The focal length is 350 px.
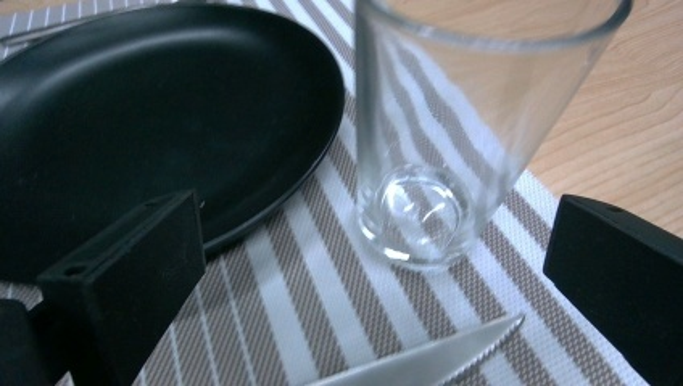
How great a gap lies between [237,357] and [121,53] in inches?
8.80

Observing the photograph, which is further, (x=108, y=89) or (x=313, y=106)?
(x=108, y=89)

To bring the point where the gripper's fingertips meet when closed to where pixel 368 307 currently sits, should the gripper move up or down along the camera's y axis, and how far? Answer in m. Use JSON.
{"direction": "down", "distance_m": 0.041}

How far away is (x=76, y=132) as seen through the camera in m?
0.207

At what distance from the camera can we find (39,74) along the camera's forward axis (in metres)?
0.222

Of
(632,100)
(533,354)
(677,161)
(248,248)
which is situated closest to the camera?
(533,354)

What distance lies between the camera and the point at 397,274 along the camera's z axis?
15.6 cm

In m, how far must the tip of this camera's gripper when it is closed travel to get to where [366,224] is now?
0.037

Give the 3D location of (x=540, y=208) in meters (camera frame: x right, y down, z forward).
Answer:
(0.099, 0.007, 0.174)

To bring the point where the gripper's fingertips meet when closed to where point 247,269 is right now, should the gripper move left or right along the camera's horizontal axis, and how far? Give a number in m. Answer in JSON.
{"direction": "left", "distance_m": 0.052}

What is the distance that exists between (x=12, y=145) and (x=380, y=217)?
0.696 ft

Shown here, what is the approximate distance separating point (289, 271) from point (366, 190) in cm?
5.5

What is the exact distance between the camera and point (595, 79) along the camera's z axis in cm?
23.1

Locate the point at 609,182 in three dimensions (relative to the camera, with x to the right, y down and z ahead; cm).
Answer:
(14.1, -0.6, 18.3)

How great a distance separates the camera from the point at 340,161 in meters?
0.195

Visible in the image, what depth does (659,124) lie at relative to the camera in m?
0.205

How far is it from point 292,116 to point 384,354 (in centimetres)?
13.6

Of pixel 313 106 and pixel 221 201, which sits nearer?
pixel 221 201

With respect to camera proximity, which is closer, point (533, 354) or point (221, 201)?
point (533, 354)

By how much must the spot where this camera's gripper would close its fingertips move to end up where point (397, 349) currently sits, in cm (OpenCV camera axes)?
(1.2, 5.4, 2.4)

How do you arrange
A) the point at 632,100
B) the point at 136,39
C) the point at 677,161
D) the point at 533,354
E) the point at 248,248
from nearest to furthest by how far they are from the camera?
the point at 533,354 → the point at 248,248 → the point at 677,161 → the point at 632,100 → the point at 136,39

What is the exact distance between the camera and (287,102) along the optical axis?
21.3 cm

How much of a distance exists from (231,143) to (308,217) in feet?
0.220

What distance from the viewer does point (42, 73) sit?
8.78 inches

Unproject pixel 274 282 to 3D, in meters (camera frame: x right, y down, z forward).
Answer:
(-0.030, 0.039, 0.155)

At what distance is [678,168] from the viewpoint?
186 millimetres

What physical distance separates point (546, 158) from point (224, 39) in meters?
0.224
